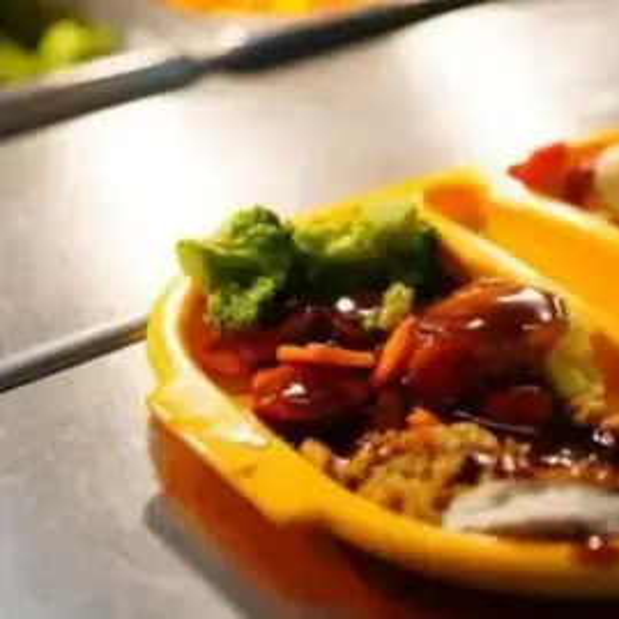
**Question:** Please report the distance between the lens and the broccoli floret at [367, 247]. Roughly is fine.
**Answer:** Around 1149mm

